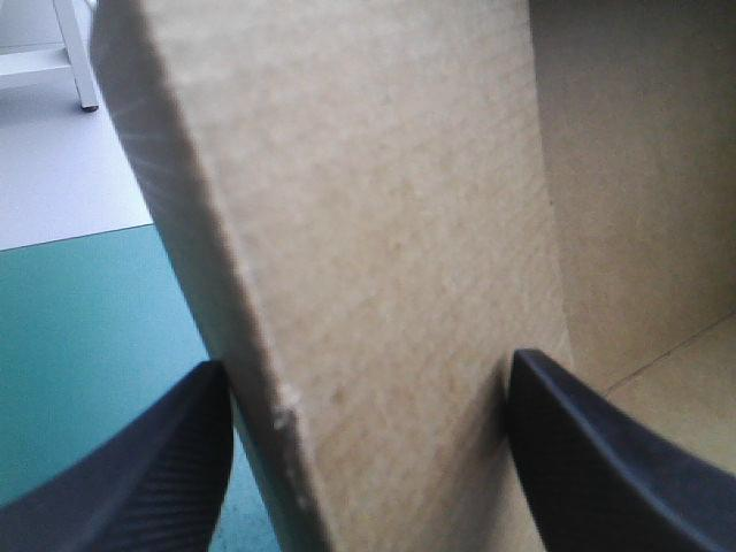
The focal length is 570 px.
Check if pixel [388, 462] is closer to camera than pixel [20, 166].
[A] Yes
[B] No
[A] Yes
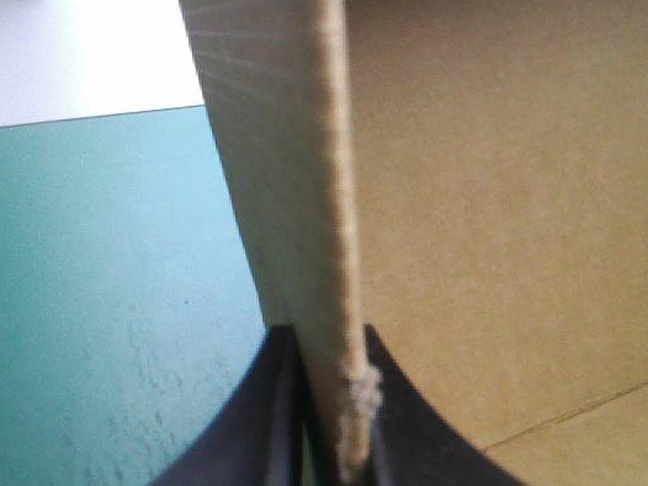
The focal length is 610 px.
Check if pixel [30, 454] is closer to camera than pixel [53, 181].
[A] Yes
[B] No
[A] Yes
